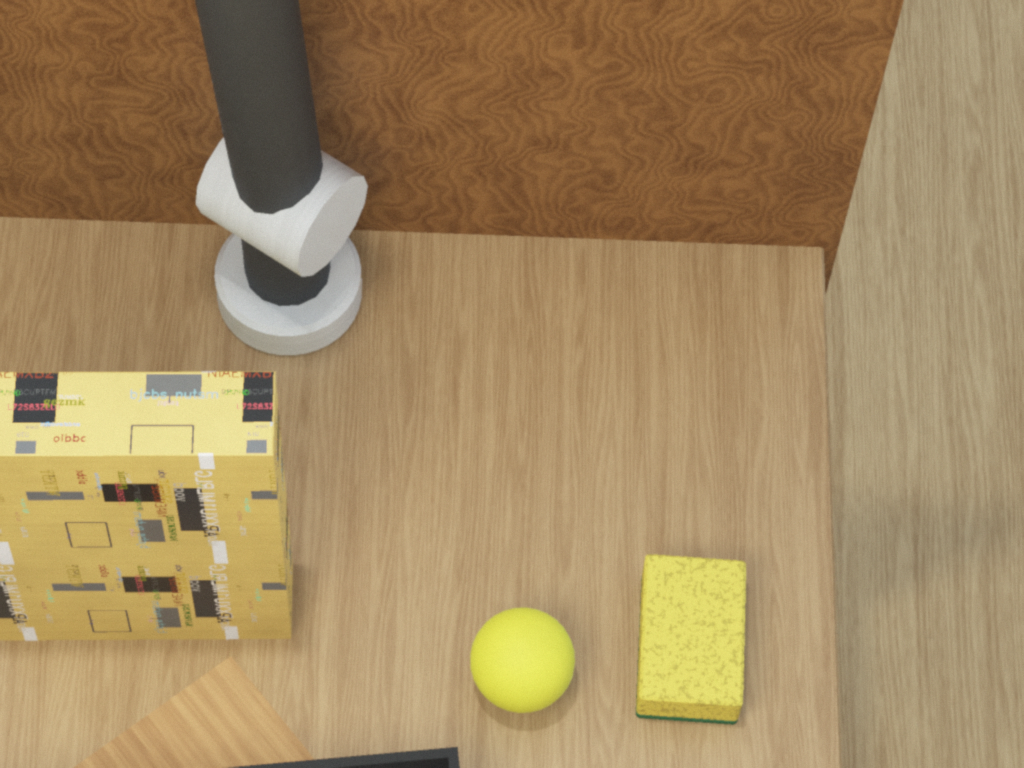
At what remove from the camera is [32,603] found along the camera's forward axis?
5.693 feet

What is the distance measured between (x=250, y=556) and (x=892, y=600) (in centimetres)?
112.8

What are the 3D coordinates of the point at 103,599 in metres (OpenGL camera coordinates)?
(-0.257, -0.135, -1.732)

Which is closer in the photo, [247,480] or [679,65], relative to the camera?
[247,480]

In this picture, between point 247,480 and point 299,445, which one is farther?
point 299,445

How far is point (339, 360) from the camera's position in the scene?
6.210 ft

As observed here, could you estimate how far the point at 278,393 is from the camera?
187.9 centimetres

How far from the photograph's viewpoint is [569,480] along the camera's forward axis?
185.5 centimetres

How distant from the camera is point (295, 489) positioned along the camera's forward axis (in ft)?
6.054

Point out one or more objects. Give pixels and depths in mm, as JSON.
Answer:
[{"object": "sponge", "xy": [691, 639], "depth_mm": 1765}]

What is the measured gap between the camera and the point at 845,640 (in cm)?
264.9

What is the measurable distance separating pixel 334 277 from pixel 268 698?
0.979ft

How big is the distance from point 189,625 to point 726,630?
0.345m

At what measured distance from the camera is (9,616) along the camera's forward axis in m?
1.752

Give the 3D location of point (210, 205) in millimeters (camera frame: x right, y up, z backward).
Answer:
(-196, 116, -1788)

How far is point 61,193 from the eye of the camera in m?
1.909

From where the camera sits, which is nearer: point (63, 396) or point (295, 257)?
point (63, 396)

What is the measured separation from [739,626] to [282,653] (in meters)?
0.296
